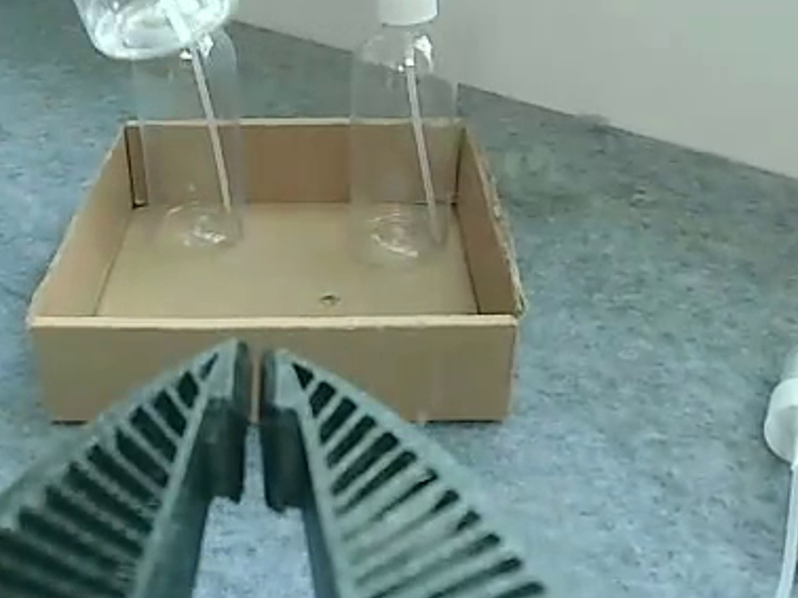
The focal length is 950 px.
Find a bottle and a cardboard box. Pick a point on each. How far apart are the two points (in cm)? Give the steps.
Bottle: pixel (404, 104), depth ≈ 36.3 cm
Cardboard box: pixel (378, 343), depth ≈ 29.1 cm
Offset in the image plane ≈ 8.1 cm
Depth offset = 36.3 - 29.1 = 7.2 cm
Total distance = sqrt(offset in the image plane^2 + depth offset^2) = sqrt(8.1^2 + 7.2^2) = 10.8 cm
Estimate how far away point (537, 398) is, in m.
0.321
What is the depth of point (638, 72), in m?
0.491
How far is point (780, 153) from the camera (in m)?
0.459
